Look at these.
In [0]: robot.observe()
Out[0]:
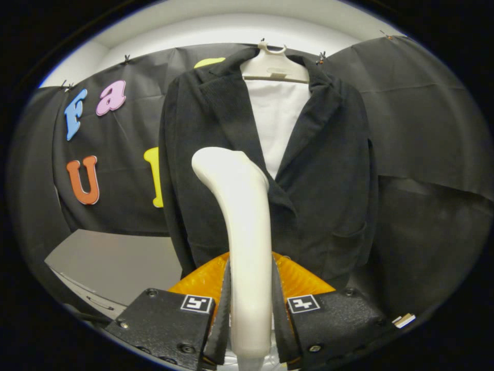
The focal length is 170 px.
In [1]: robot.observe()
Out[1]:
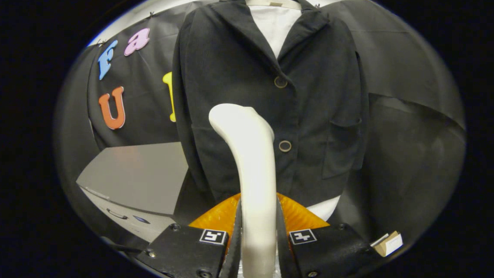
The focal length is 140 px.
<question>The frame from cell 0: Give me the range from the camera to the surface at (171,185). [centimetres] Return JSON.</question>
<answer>{"answer_cm": 26.6}</answer>
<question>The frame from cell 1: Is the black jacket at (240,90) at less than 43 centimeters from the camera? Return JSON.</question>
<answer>{"answer": true}</answer>
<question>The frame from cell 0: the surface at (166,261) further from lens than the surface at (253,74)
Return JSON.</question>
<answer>{"answer": true}</answer>
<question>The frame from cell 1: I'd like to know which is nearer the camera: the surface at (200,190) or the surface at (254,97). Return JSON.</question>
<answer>{"answer": "surface at (254,97)"}</answer>
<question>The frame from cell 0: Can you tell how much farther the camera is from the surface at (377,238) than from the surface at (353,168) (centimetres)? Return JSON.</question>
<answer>{"answer_cm": 24.4}</answer>
